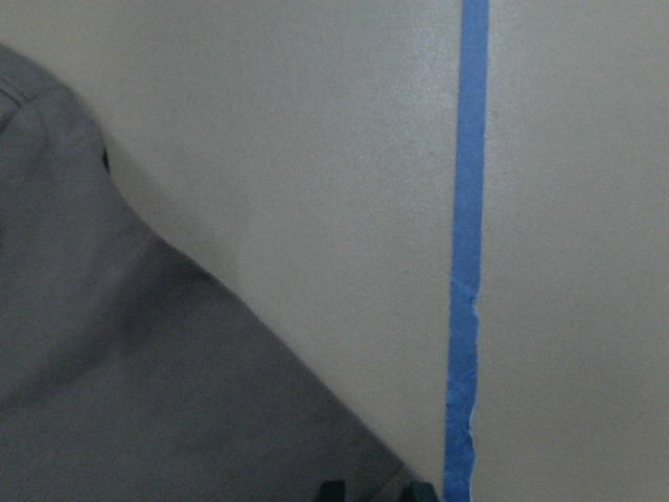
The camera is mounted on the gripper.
the depth at pixel column 382, row 106 in m? No need to be exact.
=> Approximately 0.18 m.
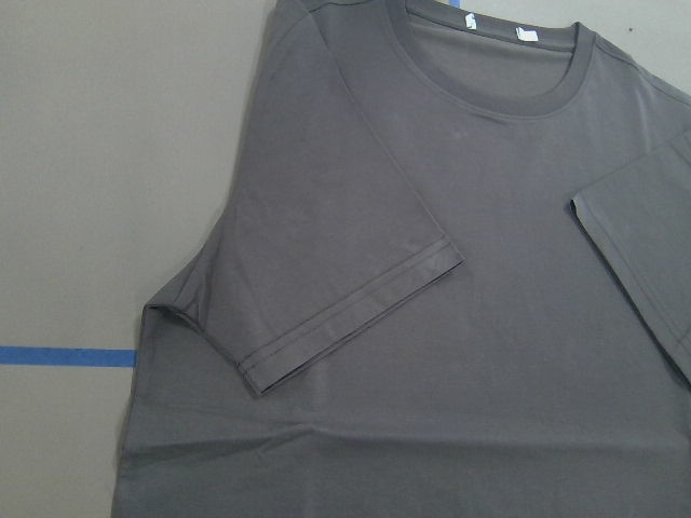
the depth at pixel column 482, row 137 in m? No need to be exact.
=> Approximately 0.40 m.
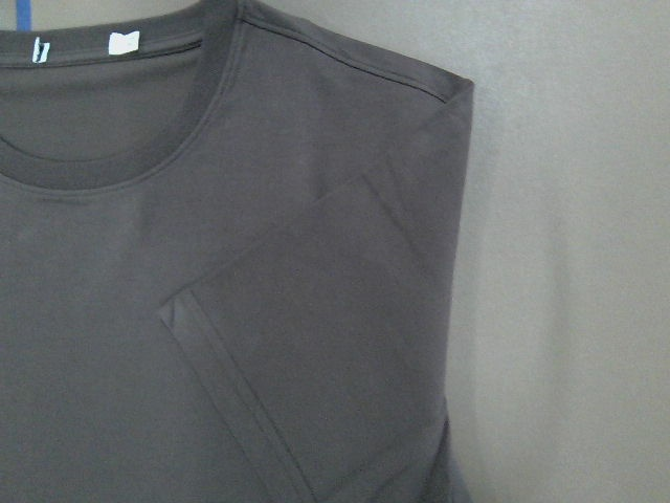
the depth at pixel column 423, row 232 in m? No need to be exact.
=> Approximately 0.26 m.
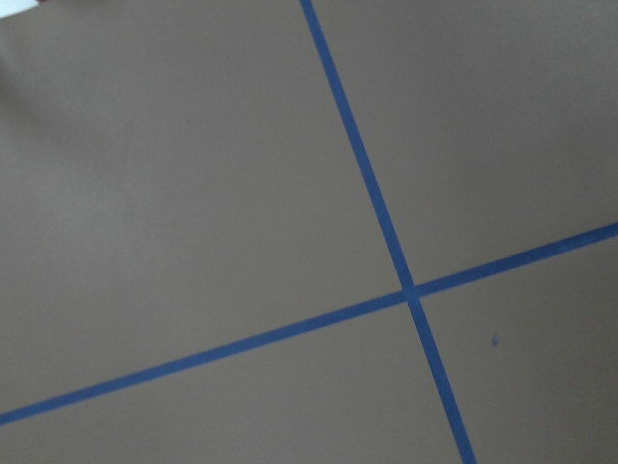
the depth at pixel column 340, row 333 in m? No need to be exact.
=> Approximately 0.37 m.
